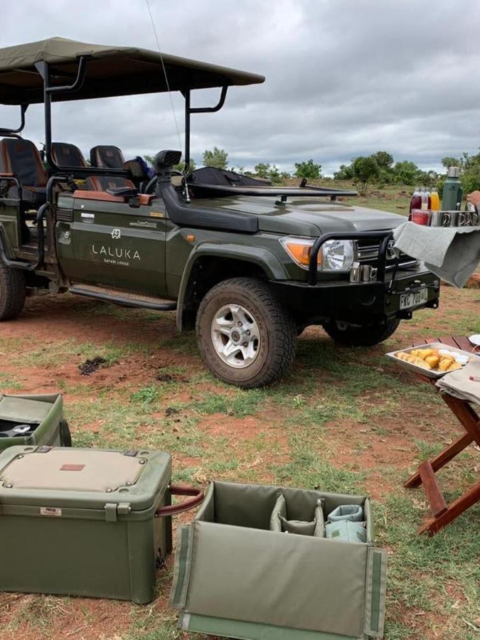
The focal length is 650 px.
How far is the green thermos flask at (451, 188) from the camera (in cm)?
435.9
